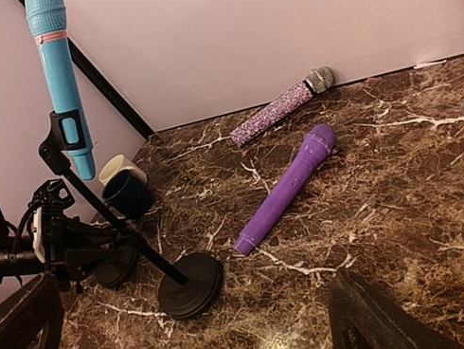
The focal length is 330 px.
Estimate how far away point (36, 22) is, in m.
0.292
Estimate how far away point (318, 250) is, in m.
0.373
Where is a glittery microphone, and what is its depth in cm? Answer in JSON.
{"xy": [320, 78], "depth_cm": 59.3}
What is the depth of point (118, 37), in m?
0.827
